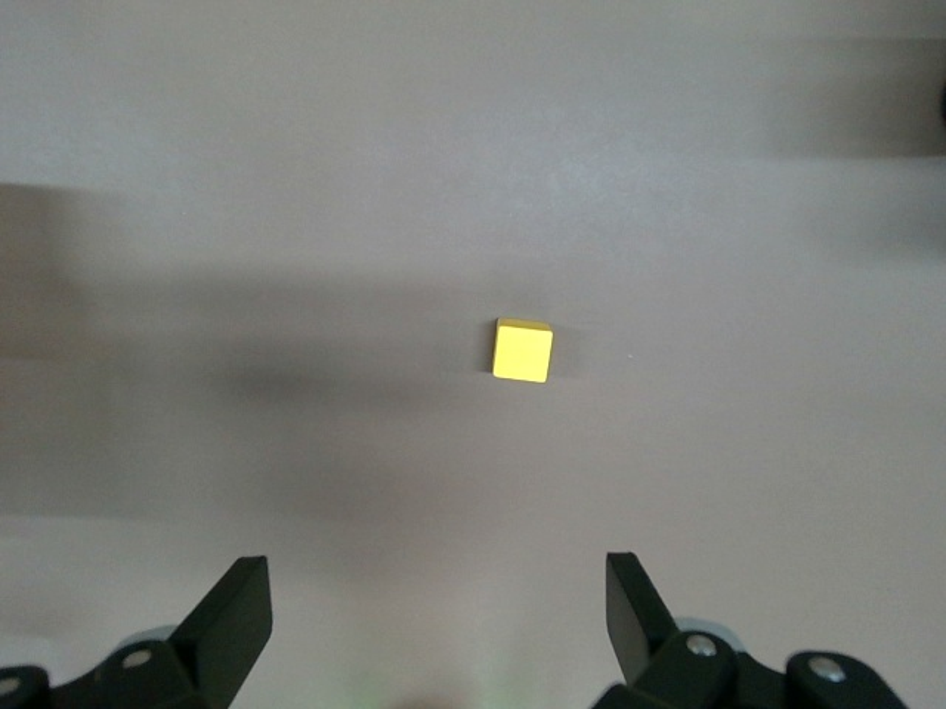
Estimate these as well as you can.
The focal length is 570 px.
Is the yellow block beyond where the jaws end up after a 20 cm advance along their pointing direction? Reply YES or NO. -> YES
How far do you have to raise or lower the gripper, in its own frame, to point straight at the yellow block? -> Up 3.3 cm
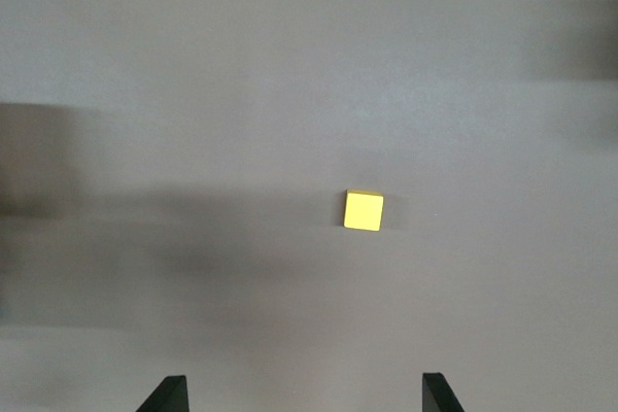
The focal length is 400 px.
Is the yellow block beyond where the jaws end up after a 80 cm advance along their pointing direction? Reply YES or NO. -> NO
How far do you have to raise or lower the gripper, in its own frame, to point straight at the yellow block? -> Up 5.6 cm
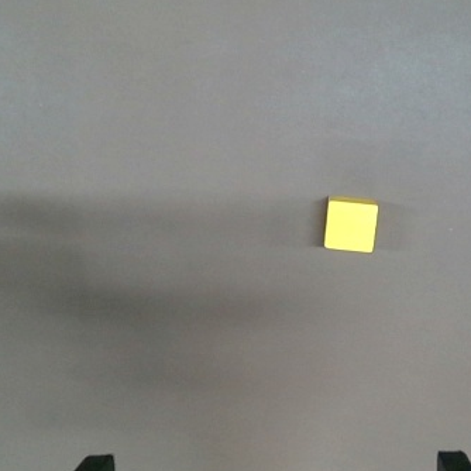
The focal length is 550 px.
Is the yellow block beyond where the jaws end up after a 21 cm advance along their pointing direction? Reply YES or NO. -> YES
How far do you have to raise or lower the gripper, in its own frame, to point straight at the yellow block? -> Up 6.3 cm
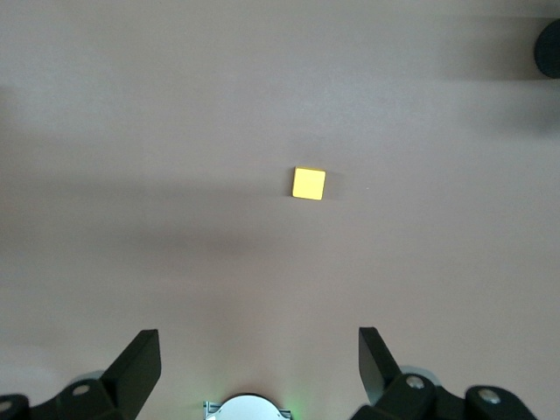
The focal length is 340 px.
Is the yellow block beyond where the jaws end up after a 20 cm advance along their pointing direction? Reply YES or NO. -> YES
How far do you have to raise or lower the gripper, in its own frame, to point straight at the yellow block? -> Up 6.6 cm
